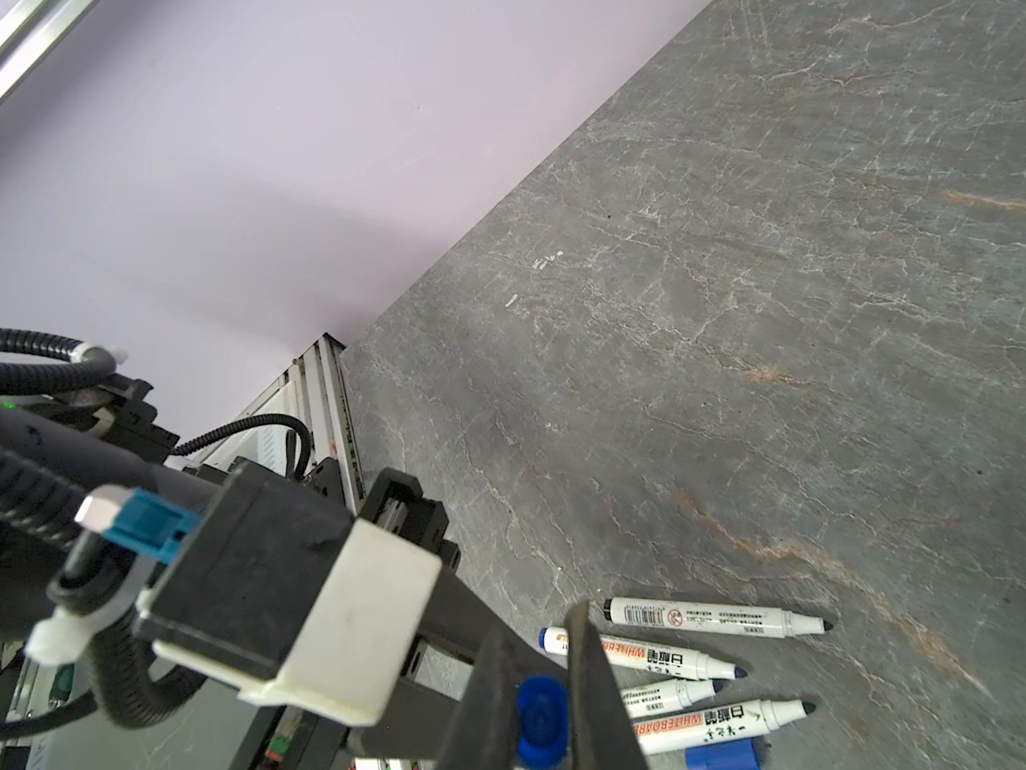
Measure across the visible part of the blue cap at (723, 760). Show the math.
Actual size ≈ 3.4 cm
Opposite edges: (687, 767), (756, 754)
Size in pixels = √((756 - 687)² + (767 - 754)²) = 70 px
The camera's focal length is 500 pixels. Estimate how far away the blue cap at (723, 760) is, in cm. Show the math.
Depth = focal length × actual size / size in pixels = 500 × 3.4 / 70 = 24.3 cm
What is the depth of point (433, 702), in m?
0.15
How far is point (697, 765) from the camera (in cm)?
24.9
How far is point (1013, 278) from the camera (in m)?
0.29
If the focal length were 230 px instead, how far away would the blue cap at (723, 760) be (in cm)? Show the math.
Depth = focal length × actual size / size in pixels = 230 × 3.4 / 70 = 11.2 cm
